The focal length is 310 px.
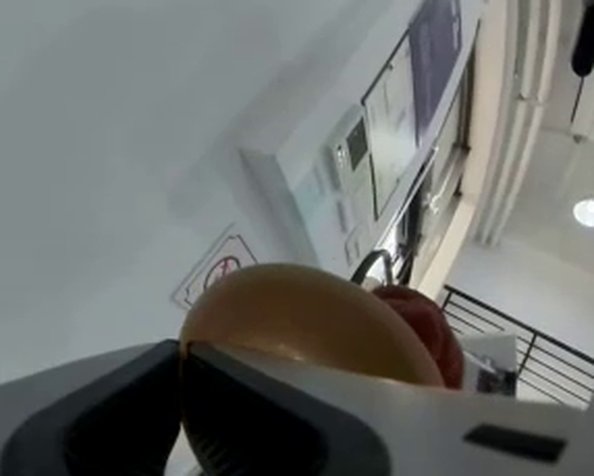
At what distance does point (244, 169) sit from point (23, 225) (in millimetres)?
240

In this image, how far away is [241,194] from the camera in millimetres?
366

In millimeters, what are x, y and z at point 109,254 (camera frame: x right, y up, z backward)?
(-165, -19, -247)

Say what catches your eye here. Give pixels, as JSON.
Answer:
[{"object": "bowl", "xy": [312, 325]}]

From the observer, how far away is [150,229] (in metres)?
0.276

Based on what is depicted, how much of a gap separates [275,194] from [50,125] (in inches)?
10.32

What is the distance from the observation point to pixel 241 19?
0.867 feet

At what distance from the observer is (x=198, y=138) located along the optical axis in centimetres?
28.1

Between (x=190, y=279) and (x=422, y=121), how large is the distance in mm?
619

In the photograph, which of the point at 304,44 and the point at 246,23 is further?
the point at 304,44

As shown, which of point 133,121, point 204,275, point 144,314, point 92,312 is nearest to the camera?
point 133,121

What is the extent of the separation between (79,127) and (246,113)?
18.2 centimetres

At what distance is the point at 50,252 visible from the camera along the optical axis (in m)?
0.198

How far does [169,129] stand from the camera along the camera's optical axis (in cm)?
24.9

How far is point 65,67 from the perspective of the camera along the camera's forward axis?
0.497ft

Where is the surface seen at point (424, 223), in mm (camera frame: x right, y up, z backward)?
(998, 97, -2574)

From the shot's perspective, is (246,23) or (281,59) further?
(281,59)

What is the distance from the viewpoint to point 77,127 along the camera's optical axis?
0.587 feet
